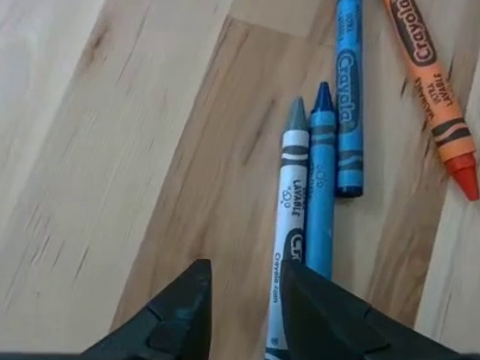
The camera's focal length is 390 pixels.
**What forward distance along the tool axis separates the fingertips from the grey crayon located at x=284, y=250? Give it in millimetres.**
8 mm

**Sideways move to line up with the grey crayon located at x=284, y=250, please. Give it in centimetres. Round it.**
1 cm to the right

